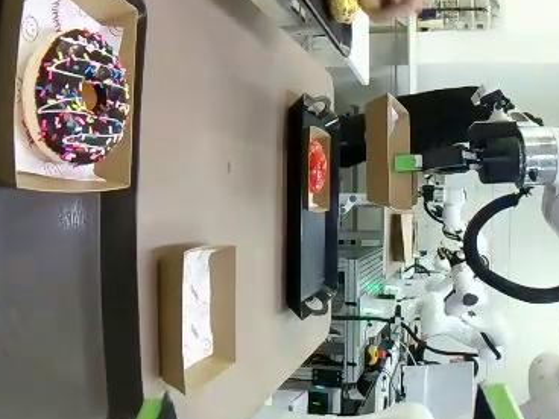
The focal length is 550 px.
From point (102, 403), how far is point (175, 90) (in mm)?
322

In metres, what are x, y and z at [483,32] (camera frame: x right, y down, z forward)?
(1.681, -1.499, 4.233)

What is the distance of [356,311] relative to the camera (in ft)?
8.71

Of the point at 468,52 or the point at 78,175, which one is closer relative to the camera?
the point at 78,175

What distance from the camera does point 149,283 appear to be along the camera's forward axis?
524 millimetres

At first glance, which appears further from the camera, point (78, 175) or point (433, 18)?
point (433, 18)

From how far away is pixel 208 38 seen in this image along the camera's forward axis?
2.111 feet

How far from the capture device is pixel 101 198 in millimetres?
440

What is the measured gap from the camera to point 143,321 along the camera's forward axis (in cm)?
51.0

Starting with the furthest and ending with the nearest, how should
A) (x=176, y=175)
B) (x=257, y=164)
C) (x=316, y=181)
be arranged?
(x=316, y=181) → (x=257, y=164) → (x=176, y=175)

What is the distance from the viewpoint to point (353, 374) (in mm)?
2676

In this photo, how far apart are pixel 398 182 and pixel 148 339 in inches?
15.03

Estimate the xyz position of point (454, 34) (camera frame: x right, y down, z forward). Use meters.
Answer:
(1.440, -1.480, 4.288)

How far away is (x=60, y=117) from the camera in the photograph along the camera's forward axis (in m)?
0.34

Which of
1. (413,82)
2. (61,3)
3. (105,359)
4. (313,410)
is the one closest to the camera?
(61,3)

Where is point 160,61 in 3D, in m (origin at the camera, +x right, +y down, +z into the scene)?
(-0.123, -0.149, 0.539)

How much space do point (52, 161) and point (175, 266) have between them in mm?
208

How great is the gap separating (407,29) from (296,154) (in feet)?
11.84

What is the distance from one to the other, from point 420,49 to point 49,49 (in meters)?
4.35

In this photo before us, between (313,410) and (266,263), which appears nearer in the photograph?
(266,263)

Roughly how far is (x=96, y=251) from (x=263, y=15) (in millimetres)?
526

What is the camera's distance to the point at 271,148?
869 millimetres

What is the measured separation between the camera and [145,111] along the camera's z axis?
0.52 metres
